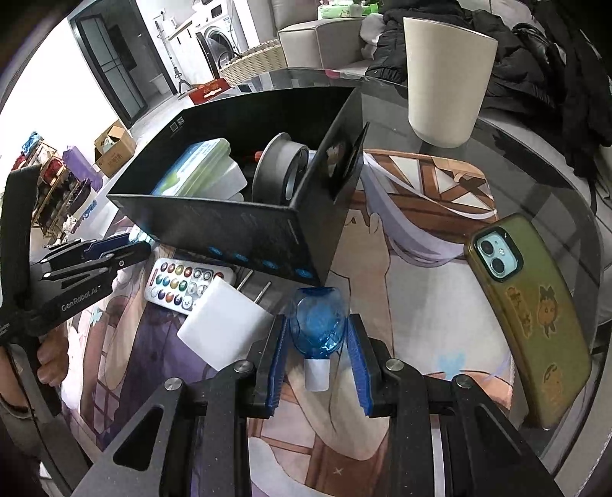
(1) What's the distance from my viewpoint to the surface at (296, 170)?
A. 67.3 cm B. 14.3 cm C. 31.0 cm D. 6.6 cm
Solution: B
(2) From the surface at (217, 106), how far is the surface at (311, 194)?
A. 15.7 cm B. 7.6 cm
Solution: A
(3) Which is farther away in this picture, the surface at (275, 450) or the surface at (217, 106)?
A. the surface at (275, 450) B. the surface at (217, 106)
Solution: B
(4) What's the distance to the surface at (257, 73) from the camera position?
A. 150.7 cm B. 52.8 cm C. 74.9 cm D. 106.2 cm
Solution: C
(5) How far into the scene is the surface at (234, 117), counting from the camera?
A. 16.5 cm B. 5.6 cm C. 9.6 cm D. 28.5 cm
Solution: A
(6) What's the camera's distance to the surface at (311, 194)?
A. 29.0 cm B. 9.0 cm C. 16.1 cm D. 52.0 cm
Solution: B
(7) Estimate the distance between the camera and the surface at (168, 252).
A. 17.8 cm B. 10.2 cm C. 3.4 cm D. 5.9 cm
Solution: A
